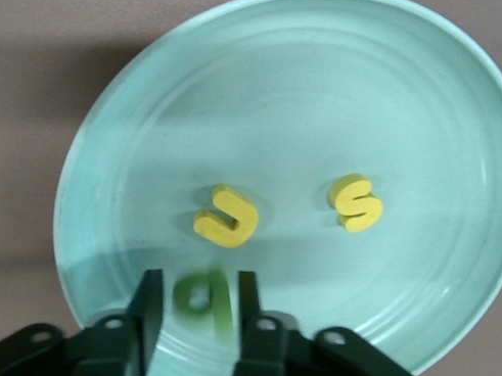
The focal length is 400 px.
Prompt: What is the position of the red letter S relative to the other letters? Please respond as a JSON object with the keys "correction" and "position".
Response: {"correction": "The letter S is yellow, not red.", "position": "It is to the right of the other letters."}

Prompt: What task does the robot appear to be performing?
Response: The robot appears to be picking up or placing letter-shaped pieces on a plate.

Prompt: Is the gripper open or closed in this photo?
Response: It is open.

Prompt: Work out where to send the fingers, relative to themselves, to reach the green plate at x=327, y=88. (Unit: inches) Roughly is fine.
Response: The fingertips need to go 2 in to the right, 3 in up and 0 in forward.

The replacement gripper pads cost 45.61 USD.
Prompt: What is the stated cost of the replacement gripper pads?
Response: The stated cost of the replacement gripper pads is 45.61 USD.

